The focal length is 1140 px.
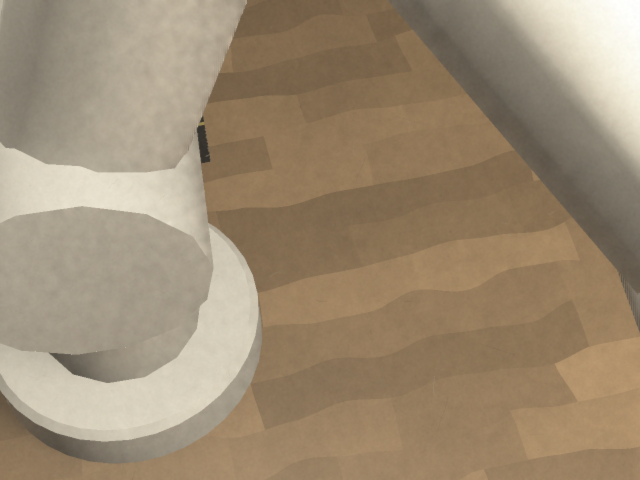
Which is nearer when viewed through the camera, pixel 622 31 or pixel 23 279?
pixel 622 31

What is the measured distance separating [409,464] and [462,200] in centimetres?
16.8

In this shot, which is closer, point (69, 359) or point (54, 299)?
point (54, 299)

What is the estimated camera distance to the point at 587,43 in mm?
258

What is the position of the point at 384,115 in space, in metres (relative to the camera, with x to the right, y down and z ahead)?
(0.040, -0.077, 0.700)

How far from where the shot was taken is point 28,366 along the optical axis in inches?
22.36

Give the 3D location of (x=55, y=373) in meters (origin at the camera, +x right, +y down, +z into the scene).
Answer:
(-0.132, 0.066, 0.565)

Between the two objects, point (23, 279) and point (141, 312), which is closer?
point (23, 279)

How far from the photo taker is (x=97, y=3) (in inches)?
14.28

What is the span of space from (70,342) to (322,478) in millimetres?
153

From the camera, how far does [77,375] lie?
56.4 centimetres

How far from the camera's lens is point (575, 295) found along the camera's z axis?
624 millimetres

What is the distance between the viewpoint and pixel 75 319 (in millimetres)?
476

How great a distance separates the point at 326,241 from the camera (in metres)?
0.648

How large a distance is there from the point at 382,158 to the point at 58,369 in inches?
9.16

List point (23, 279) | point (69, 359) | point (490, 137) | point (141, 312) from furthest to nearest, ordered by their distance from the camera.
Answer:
point (490, 137) > point (69, 359) > point (141, 312) > point (23, 279)

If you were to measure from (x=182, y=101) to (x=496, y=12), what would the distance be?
172 mm

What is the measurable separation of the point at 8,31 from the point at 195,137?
112mm

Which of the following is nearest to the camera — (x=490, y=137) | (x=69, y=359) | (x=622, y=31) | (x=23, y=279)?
(x=622, y=31)

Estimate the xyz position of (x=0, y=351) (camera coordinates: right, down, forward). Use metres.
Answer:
(-0.161, 0.056, 0.573)

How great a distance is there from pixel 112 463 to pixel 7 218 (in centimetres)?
19.8

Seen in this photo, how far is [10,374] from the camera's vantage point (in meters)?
0.566

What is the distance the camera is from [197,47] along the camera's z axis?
1.274 feet
